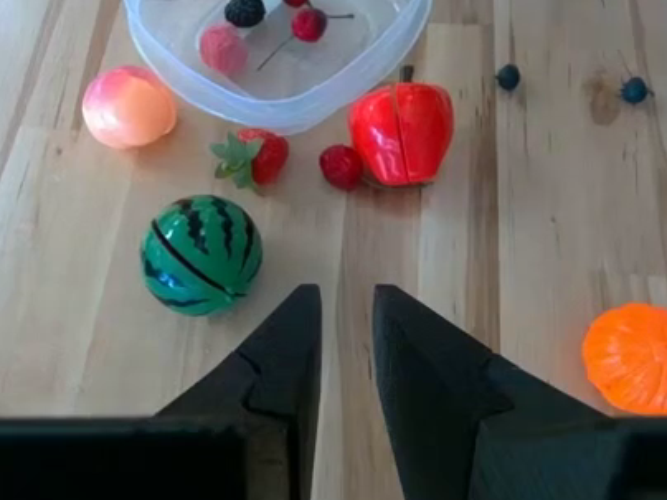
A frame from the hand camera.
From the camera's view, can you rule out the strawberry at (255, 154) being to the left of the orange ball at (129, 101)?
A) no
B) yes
B
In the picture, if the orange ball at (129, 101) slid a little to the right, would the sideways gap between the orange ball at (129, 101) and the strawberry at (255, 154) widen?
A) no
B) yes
A
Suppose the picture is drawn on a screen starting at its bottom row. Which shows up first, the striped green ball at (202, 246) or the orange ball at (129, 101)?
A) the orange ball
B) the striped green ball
B
